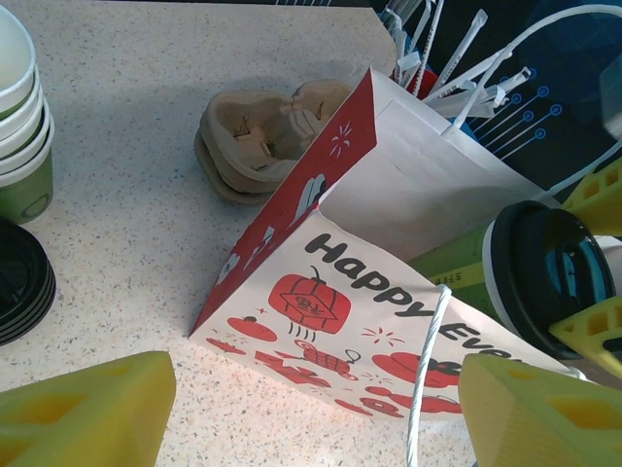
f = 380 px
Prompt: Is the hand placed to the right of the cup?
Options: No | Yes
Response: Yes

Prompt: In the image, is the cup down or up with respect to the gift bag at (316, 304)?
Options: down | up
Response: up

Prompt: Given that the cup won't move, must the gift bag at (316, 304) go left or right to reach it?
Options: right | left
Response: left

